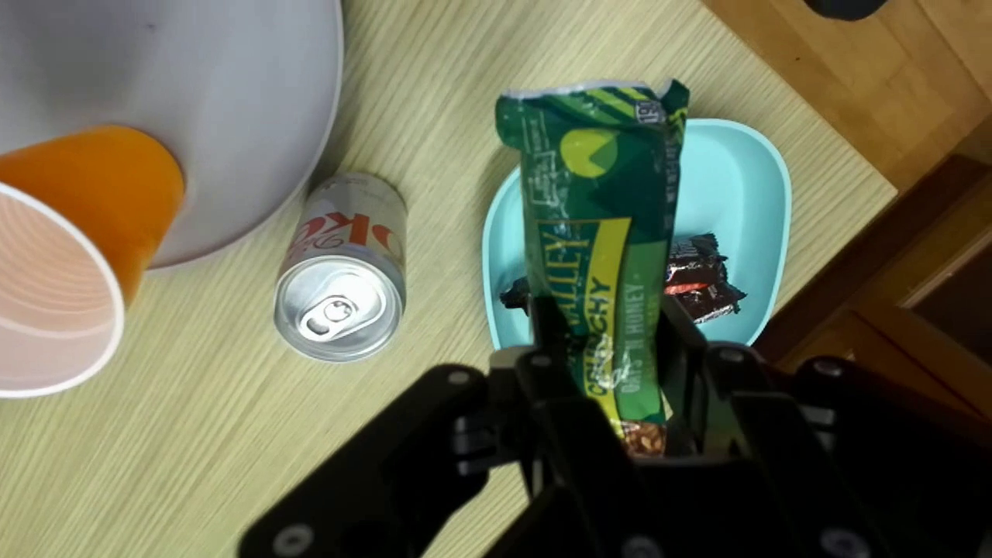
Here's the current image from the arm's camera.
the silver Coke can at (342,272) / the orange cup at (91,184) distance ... 0.101 m
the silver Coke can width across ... 0.050 m
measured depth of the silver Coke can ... 0.234 m
